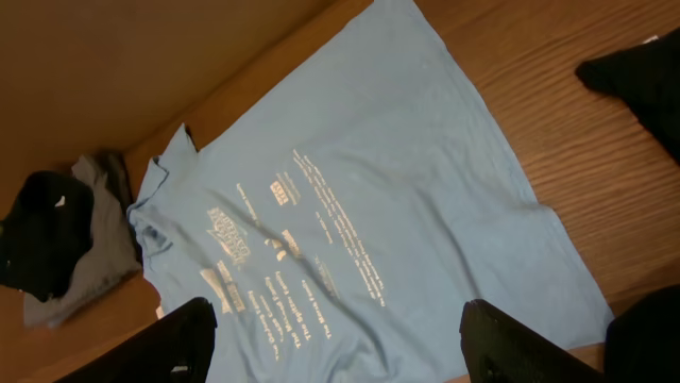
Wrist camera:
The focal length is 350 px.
[INFO] jaw alignment to the black garment at (633, 75): 29.9 cm right and 3.4 cm up
[INFO] forward reach from the jaw tips to the cloth at (351, 217): 35.6 cm
[INFO] the black garment at (633, 75) offset from fingertips along pointing direction: 29.4 cm
[INFO] gripper lateral delta to the cloth at (351, 217): 1.7 cm right
